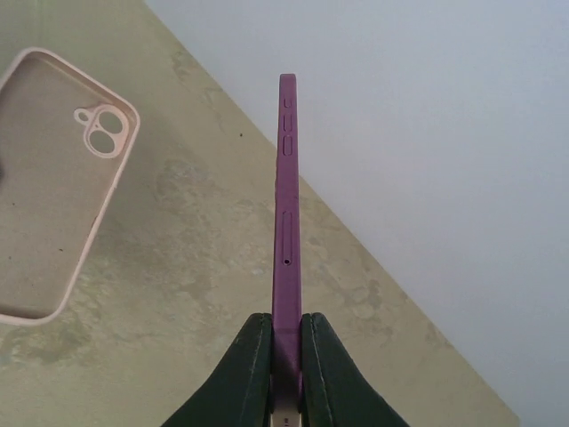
Work out how far the point at x=193, y=95 is from the camera's viewpoint. Report lengths in cm.
51.8
Checking: how far is the point at x=240, y=381 from my camera right now? Report lengths in cm.
5.9
What's the distance to the point at x=334, y=148 from the camera position? Report lengths in cm.
51.1
hey which is further back, the point at x=267, y=222 or the point at x=278, y=382
point at x=267, y=222
Is the camera more than 42cm away from the point at x=45, y=221? Yes or no?
no
Can you estimate how far the point at x=193, y=95 is from the point at x=45, y=221? Report lengths in cm.
36.9
Is the point at x=427, y=116 nearer than 90cm to the camera or not? Yes or no?
yes
